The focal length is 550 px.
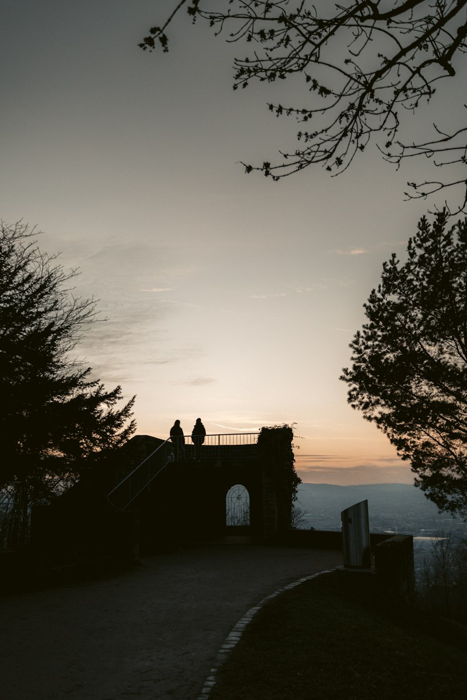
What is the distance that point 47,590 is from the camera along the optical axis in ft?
37.3

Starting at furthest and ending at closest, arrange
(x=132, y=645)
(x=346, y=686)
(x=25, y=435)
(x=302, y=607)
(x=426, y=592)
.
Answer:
(x=426, y=592) > (x=25, y=435) > (x=302, y=607) > (x=132, y=645) > (x=346, y=686)

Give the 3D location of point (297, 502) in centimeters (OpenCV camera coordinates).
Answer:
(292, 691, 2491)

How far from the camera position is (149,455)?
2131 cm

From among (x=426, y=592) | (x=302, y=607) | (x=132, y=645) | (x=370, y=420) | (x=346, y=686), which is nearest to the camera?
(x=346, y=686)

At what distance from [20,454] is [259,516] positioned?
10.5 meters

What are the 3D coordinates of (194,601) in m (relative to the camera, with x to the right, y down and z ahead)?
(-0.69, 4.49, 9.90)

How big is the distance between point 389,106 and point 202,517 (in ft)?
71.9

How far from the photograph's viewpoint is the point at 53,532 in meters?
17.9

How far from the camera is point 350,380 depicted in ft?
63.0

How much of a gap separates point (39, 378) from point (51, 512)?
5237 millimetres

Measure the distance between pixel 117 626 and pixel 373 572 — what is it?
7.81 metres

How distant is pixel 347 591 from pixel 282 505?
9.41 meters

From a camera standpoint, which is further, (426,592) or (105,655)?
(426,592)

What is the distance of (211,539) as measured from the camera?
2215cm

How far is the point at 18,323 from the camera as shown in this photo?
15.0 m

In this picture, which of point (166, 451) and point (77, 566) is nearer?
point (77, 566)

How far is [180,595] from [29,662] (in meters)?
4.32

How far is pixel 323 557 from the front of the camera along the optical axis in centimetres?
1688

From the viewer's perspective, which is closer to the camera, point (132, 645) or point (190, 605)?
point (132, 645)

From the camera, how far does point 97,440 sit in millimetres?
18717

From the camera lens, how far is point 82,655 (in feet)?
22.3

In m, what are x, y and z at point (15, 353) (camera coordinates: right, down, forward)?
(-5.85, 0.09, 14.82)
